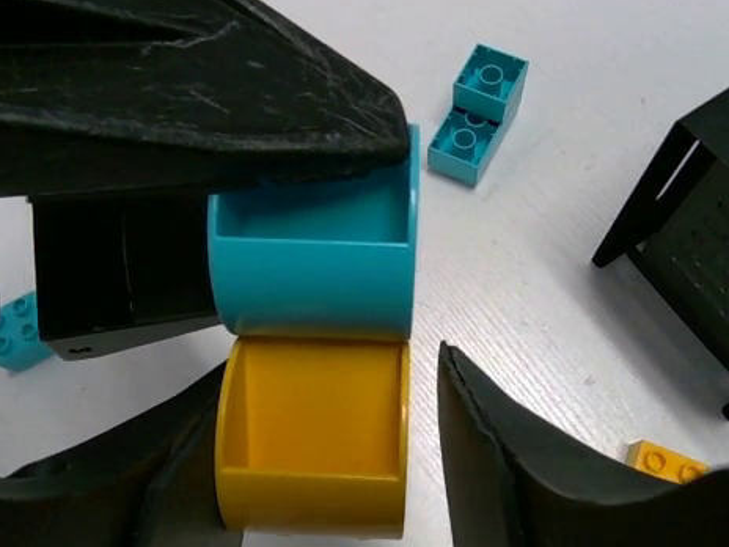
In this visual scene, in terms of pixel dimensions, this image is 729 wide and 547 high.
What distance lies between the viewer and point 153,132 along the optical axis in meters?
0.082

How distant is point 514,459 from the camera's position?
81mm

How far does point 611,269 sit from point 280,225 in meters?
0.281

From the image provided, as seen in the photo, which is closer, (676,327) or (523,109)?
(676,327)

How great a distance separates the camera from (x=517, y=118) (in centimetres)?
37.8

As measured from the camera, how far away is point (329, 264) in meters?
0.092

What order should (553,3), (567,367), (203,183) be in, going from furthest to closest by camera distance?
1. (553,3)
2. (567,367)
3. (203,183)

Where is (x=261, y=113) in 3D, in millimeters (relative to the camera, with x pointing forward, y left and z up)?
(91, 15, 23)

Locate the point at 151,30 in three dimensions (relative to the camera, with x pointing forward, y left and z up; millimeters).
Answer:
(93, 32, 36)

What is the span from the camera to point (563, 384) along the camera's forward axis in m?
0.315

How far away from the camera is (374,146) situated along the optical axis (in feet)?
0.309

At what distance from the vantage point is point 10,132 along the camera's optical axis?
0.075 m

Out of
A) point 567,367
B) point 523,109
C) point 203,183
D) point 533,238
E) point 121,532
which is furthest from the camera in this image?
point 523,109

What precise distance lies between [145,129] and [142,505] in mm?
47

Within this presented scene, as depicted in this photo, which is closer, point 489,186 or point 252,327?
point 252,327

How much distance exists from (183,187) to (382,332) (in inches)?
1.51

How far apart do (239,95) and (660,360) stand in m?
0.291

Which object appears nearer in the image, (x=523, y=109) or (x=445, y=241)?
(x=445, y=241)

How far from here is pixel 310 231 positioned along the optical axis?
97 millimetres

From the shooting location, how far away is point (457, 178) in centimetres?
36.1

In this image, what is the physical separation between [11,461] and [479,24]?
383mm

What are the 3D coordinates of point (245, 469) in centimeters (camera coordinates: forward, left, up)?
(10.0, 1.9, -3.2)

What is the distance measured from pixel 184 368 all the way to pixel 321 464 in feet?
0.830
